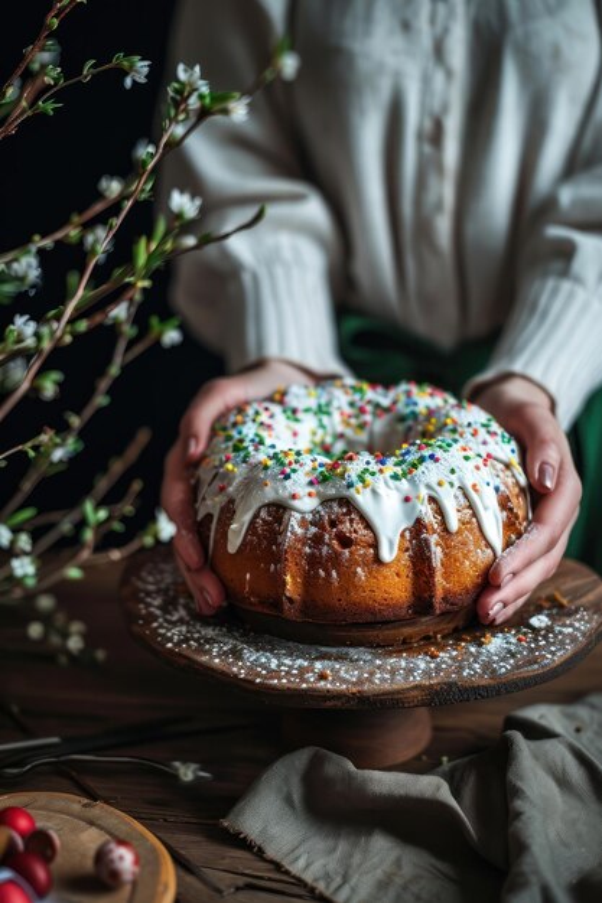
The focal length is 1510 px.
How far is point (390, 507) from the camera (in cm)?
106.4
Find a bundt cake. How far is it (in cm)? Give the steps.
Pixel: (358, 509)
Endpoints: (199, 521), (526, 501)
Apparent span = sqrt((526 - 199)^2 + (521 - 501)^2) = 328 px
Physical span: about 23.5 cm
Depth = focal length * physical span / apparent span = 1510 * 23.5 / 328 = 108.2 cm
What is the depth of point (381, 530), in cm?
105.9
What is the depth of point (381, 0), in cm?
138.4
